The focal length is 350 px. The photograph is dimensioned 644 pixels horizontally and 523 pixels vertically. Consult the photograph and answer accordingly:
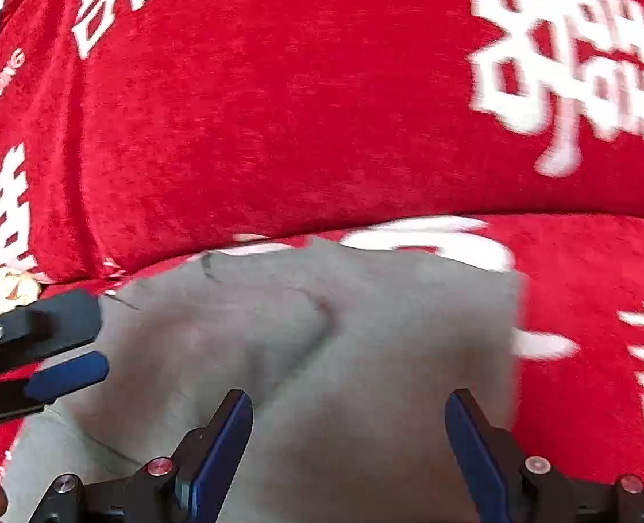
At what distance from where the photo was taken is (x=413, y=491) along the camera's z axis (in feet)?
0.38

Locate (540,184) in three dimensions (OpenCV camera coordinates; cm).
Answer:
(17.5, -6.8, 24.4)

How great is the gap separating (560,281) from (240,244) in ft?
1.03

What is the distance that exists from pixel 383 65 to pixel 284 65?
0.250 feet

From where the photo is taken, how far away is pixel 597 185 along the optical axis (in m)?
0.22

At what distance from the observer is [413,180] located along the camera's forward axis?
0.27 m

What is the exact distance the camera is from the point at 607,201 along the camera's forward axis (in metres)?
0.23

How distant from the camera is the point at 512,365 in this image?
147 mm

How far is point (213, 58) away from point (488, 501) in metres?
0.33

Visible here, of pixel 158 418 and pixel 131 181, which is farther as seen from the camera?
pixel 131 181

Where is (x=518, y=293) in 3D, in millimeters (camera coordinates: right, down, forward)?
(112, 16, 180)

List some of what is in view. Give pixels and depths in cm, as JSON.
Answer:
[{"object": "garment", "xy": [357, 488], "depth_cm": 12.5}]

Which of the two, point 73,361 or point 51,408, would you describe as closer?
point 73,361

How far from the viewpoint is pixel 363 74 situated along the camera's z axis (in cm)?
23.4

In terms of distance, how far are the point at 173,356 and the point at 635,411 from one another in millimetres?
310

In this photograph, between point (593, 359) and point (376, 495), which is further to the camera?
point (593, 359)

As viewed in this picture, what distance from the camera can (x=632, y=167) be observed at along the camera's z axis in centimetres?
19.8

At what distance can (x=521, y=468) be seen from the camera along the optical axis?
0.206 feet
